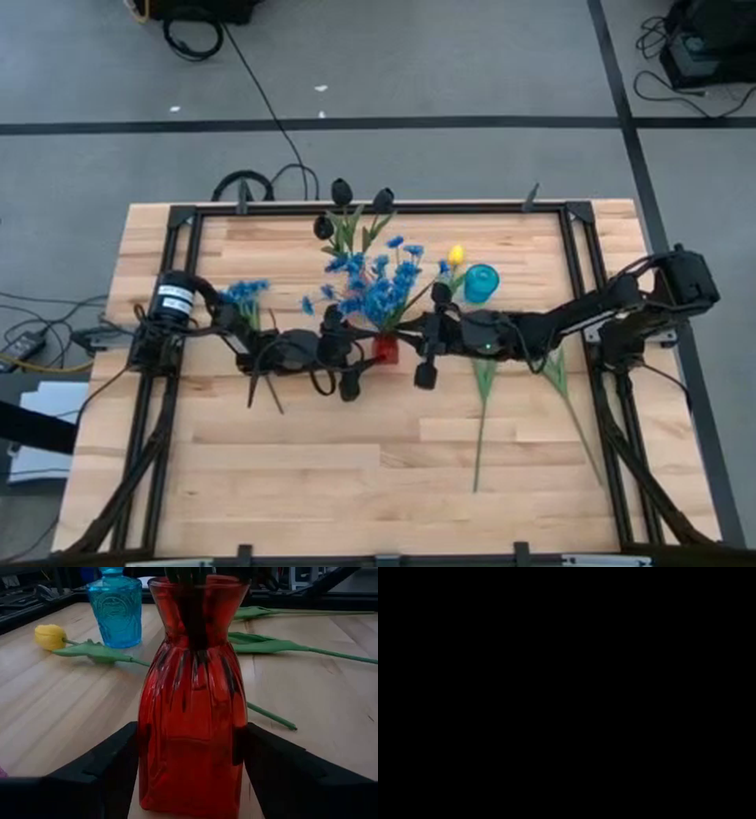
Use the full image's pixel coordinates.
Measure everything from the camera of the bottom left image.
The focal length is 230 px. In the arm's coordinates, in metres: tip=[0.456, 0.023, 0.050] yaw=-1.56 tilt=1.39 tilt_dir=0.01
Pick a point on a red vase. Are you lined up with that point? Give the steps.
Red vase: pixel (190, 708)
Spot straight below the gripper: (194, 734)
Offset right in the image ≈ -0.003 m
Offset up in the image ≈ -0.007 m, after correcting for the viewing angle (in raw pixels, the point is above the landing spot)
Image right, in the arm's axes = (cos(yaw), sin(yaw)) = (cos(-1.56), sin(-1.56)) = (0.011, -1.000)
Image up, in the arm's axes = (-sin(yaw), cos(yaw)) = (1.000, 0.011)
Move = offset right · image right + offset up · image up = -0.003 · (0.011, -1.000) + (-0.007) · (1.000, 0.011) = (-0.007, 0.003) m
Goal = tip + move = (0.456, 0.023) + (-0.007, 0.003) = (0.449, 0.026) m
Length of the move = √((-0.007)² + 0.003²) = 0.008 m
Lined up (within 0.02 m)? 0.008 < 0.02, so yes
